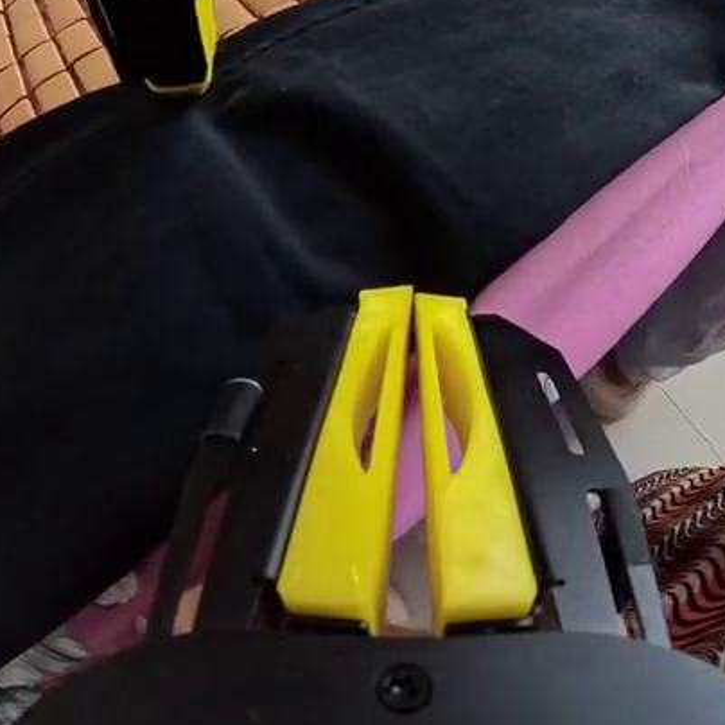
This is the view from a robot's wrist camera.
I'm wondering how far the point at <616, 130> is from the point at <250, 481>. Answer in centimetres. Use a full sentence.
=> Measured point to point, the point at <250, 481> and the point at <616, 130> are 20.3 centimetres apart.
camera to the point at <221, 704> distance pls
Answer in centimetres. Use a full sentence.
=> Relative to the camera, the point at <221, 704> sits at a depth of 5.1 centimetres.
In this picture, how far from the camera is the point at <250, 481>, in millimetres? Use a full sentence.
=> The point at <250, 481> sits 80 millimetres from the camera.
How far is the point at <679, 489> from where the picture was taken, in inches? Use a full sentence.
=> The point at <679, 489> sits 19.4 inches from the camera.
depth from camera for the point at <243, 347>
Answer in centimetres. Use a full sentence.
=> Measured from the camera, the point at <243, 347> is 16.6 centimetres away.
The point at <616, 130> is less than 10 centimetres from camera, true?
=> no
